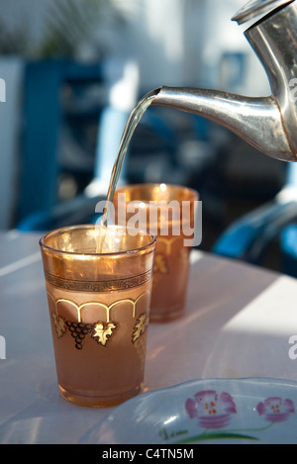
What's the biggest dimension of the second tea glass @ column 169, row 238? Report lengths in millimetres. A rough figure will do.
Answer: 90 millimeters
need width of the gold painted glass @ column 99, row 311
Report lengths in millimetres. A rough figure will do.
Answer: 53 millimeters
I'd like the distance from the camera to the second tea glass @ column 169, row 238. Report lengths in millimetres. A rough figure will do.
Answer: 595 millimeters
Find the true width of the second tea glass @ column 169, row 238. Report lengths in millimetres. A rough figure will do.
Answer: 51 millimeters
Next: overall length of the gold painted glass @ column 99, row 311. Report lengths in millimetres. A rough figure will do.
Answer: 96 millimeters
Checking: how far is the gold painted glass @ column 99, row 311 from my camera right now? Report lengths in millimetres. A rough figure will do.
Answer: 480 millimeters
